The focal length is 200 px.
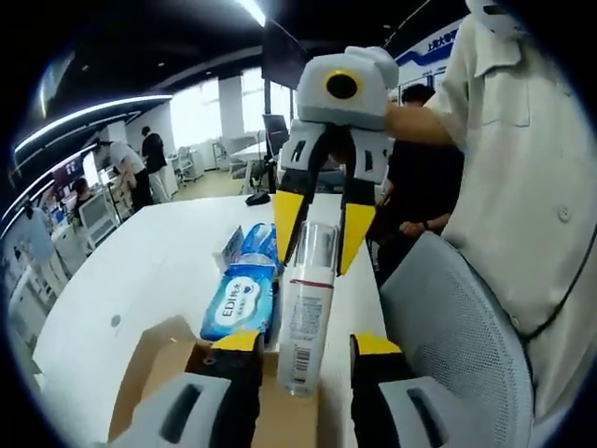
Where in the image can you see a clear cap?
(317, 246)

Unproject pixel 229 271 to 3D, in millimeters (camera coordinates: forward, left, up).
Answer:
(373, 157, -56)

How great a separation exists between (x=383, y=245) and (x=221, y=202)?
777mm

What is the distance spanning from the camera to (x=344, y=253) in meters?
0.121

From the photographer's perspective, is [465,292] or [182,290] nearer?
[465,292]

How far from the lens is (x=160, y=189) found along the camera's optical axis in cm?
251.7

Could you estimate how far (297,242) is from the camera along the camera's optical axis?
0.431ft

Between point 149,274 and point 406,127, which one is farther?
point 149,274

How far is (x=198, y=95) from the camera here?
3.061 m

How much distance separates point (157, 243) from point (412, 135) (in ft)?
2.549

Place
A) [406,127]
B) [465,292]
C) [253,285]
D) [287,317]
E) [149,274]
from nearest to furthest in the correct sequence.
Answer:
[287,317]
[465,292]
[406,127]
[253,285]
[149,274]

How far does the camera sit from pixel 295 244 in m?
0.132

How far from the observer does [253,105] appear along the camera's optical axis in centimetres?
342.2

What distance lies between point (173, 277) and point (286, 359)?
44.3cm

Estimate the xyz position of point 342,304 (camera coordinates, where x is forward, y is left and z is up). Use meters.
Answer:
(0.354, -0.066, -0.116)

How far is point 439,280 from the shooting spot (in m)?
0.255

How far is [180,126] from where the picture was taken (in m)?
3.394

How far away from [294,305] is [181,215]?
0.810 meters
